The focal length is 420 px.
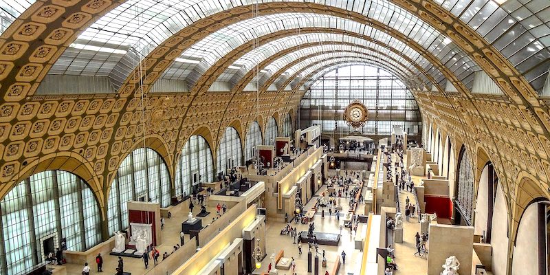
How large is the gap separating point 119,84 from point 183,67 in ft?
23.1

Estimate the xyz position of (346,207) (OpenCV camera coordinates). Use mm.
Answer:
(7592, 7374, 44531)

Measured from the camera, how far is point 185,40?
80.2 feet

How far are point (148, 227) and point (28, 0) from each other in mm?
13346

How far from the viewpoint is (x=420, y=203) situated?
3406cm

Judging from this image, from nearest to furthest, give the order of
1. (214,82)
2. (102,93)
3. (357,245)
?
(102,93)
(357,245)
(214,82)

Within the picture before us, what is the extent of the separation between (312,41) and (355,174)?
28188 millimetres

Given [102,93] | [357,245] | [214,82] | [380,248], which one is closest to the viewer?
[380,248]

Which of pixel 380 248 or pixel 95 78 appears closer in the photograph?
pixel 380 248

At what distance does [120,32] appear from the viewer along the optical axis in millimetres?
21406

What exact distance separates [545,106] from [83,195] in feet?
78.1

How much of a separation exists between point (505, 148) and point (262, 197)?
2345cm

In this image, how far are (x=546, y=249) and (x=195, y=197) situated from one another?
25.1 metres

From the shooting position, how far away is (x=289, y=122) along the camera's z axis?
7375cm

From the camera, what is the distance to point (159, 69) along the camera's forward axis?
26.0 meters

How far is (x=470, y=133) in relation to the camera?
2567 cm

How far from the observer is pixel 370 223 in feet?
78.0

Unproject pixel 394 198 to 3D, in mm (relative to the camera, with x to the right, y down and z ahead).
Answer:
(9164, 4674, 32375)

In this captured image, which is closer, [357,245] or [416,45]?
[416,45]

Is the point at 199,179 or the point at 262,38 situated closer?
the point at 262,38

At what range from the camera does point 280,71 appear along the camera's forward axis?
152 ft

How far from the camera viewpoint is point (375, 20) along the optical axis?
21.0m

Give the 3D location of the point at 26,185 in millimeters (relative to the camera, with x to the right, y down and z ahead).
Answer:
(-12698, 2476, 21531)
